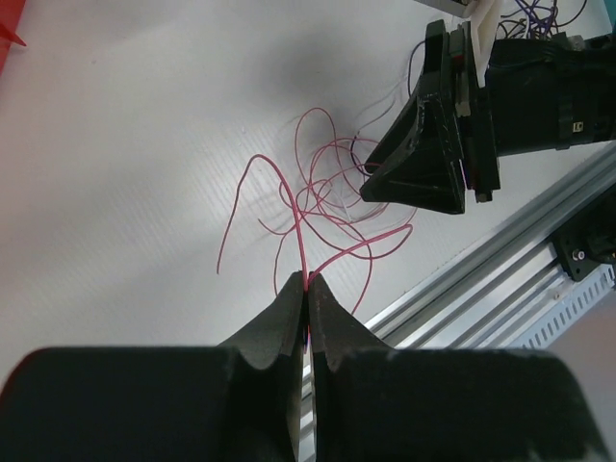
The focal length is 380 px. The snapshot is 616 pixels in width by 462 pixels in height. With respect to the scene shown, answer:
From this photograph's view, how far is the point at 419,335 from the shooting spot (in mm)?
389

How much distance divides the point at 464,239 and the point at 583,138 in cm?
20.2

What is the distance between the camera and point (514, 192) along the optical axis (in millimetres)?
416

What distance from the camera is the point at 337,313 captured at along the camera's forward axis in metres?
0.098

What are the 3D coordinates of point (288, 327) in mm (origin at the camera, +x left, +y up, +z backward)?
(5, -21, -89)

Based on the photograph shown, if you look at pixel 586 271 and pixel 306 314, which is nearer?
pixel 306 314

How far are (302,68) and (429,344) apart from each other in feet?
0.976

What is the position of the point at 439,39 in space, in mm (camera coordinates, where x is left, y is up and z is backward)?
(-77, 118, -223)

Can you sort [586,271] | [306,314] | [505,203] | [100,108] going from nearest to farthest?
[306,314], [100,108], [505,203], [586,271]

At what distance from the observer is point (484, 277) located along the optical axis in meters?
0.412

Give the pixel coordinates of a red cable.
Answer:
(300, 216)

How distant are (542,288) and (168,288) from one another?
41.0 cm

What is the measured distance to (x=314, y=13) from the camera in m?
0.326

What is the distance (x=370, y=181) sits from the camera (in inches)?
11.30

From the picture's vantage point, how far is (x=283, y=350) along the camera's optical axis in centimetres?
7.3

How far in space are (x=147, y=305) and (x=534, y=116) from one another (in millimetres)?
298

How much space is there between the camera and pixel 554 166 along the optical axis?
1.419ft

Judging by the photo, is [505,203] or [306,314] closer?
[306,314]
